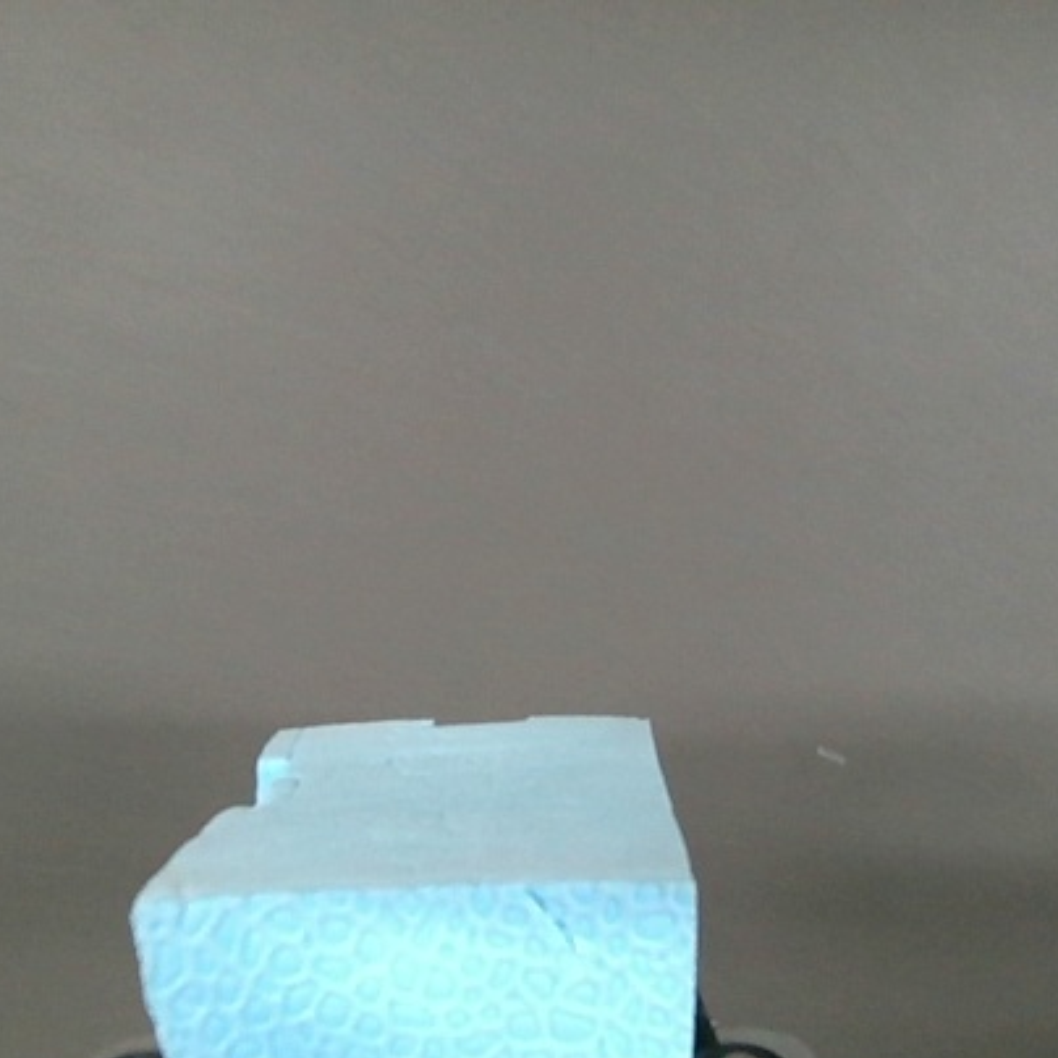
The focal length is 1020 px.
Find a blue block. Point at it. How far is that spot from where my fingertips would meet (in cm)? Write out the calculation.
Where the fingertips would meet: pixel (468, 1023), depth ~ 16.4 cm
Blue block: pixel (446, 915), depth ~ 10.6 cm
Forward = object depth - fingertip depth = 10.6 - 16.4 = -5.8 cm
Right of the fingertips ~ 0.1 cm
Down from the fingertips ~ -3.4 cm
Straight-line distance = sqrt(forward**2 + right**2 + down**2) = sqrt((-5.8)**2 + 0.1**2 + (-3.4)**2) = 6.7 cm
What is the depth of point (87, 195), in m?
0.316
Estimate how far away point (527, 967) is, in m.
0.107
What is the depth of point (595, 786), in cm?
13.6
